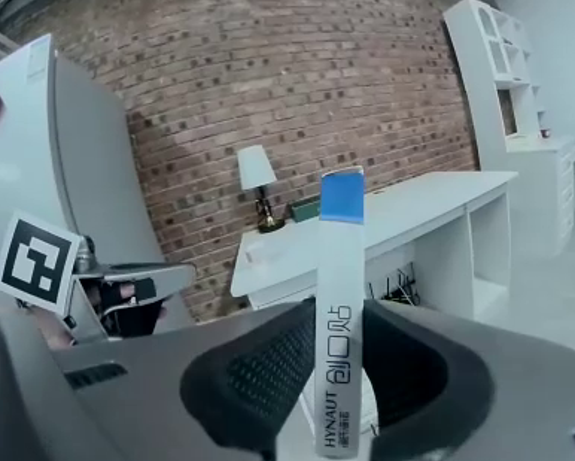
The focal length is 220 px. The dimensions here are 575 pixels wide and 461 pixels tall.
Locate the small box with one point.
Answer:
(338, 318)

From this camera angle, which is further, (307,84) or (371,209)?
(307,84)

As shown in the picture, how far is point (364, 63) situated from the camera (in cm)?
109.6

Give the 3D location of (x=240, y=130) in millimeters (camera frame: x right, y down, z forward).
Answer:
(-256, -498, 1090)

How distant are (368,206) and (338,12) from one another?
1.260 meters

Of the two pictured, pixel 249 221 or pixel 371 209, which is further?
pixel 249 221

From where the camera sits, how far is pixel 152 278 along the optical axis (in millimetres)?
231

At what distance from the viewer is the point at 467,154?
1.377 m

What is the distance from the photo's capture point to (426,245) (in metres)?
1.085

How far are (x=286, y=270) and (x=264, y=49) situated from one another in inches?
45.08

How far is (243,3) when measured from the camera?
0.912 metres

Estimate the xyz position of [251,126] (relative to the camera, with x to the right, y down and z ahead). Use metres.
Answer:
(-0.205, -0.526, 1.093)

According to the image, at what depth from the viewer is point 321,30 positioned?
1.010 m

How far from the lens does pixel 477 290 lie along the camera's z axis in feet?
3.400

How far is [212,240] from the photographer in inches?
46.80

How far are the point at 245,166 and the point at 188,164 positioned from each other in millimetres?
318

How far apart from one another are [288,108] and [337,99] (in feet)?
0.990
